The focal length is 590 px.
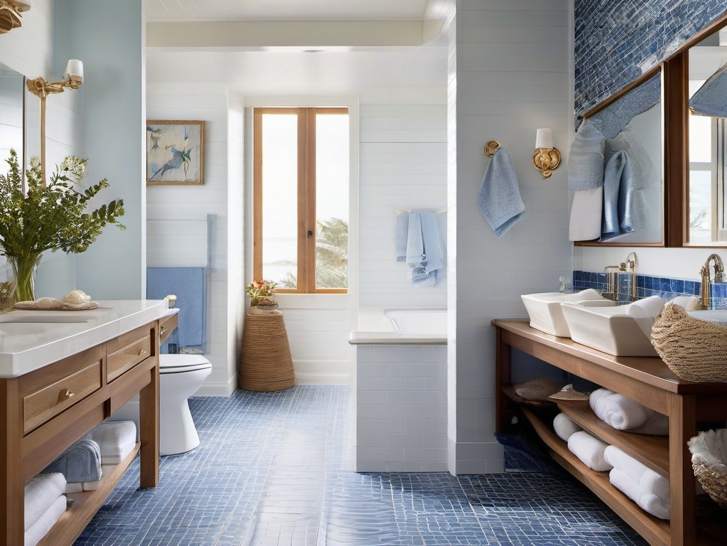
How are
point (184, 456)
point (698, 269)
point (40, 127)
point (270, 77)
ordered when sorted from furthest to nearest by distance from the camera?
1. point (270, 77)
2. point (184, 456)
3. point (40, 127)
4. point (698, 269)

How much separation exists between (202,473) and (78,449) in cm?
85

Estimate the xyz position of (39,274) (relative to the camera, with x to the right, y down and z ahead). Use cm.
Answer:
(-147, 1, 267)

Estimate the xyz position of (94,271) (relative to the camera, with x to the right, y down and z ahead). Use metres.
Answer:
(-1.37, -0.01, 3.00)

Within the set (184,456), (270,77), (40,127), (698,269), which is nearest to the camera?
(698,269)

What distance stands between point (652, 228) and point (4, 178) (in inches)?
98.6

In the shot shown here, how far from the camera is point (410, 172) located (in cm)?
482

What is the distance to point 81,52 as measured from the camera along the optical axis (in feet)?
9.72

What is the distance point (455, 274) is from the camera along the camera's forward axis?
295 cm

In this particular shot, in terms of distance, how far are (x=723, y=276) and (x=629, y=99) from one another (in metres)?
0.91

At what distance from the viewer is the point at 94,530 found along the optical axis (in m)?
2.29

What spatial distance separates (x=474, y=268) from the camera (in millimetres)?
2943

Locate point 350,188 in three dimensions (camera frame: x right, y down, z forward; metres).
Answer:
(-0.11, -0.70, 4.83)

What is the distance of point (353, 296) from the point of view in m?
4.88

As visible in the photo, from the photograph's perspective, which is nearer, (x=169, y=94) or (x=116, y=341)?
(x=116, y=341)

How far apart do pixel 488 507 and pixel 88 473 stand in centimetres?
161

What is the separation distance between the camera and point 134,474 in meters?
2.88

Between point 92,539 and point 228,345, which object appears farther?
point 228,345

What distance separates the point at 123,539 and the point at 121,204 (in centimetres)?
131

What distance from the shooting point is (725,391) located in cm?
150

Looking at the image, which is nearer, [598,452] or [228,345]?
[598,452]

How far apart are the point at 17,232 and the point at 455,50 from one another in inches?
82.9

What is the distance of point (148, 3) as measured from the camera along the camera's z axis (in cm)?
319
